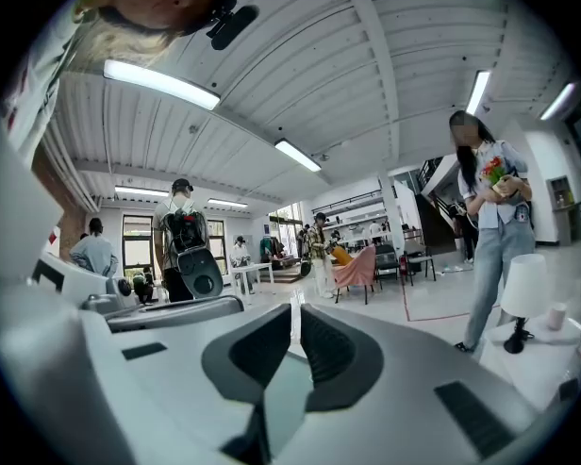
Check the photo: how much farther is the point at 280,199 than the point at 328,116, in metres? Digits only.
3.15
Check the photo: how much farther is the point at 293,188 than the point at 348,169, in metres? Digits only.
0.76
From the camera, how far is the point at 225,274, in metres? Digits only.
5.32
For this image, determine the depth of the point at 222,207. [metres] Digits only.
5.01
how far away is the point at 225,274 from the point at 328,116
[metres] Digits only.
5.90
